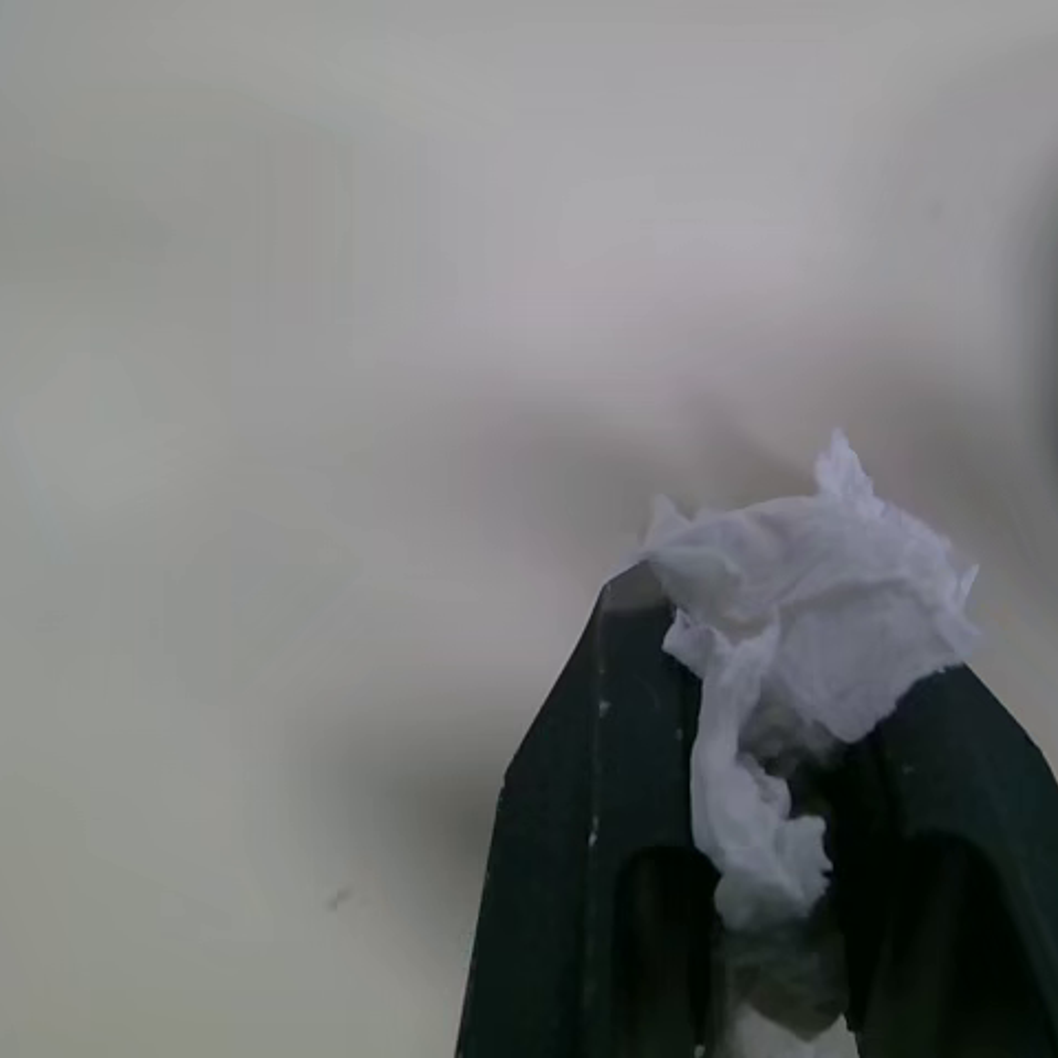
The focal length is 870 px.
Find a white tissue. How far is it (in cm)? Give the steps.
Location: (818, 605)
Edges: (703, 698), (966, 651)
Apparent size = √((966 − 703)² + (698 − 651)²) = 267 px
Actual size ≈ 2.1 cm
Distance from the camera = focal length × actual size / apparent size = 870 × 2.1 / 267 = 6.8 cm
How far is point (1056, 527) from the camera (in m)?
0.13
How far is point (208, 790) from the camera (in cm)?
10.9
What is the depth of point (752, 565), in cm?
7.1
